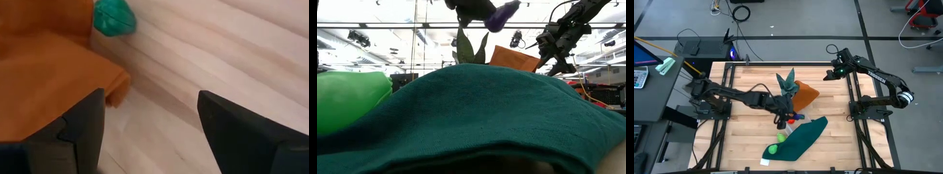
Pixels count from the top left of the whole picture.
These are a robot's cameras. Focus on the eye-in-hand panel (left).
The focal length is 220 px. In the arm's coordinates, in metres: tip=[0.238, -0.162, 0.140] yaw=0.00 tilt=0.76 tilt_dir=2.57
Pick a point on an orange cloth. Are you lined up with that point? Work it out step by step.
Orange cloth: pixel (11, 67)
Spot straight below the gripper: (229, 83)
Error right in the picture ≈ -0.128 m
Error up in the picture ≈ 0.016 m
Picture right, in the arm's axes = (cos(yaw), sin(yaw)) = (cos(0.00), sin(0.00)) = (1.000, 0.000)
Picture up, in the arm's axes = (-sin(yaw), cos(yaw)) = (0.000, 1.000)
Move = error right × picture right + error up × picture up = -0.128 × (1.000, 0.000) + 0.016 × (0.000, 1.000) = (-0.128, 0.016) m
Target = tip + move = (0.238, -0.162) + (-0.128, 0.016) = (0.110, -0.146) m
Distance to move = √((-0.128)² + 0.016²) = 0.129 m
Lined up (within 0.02 m)? 0.129 ≥ 0.02, so no
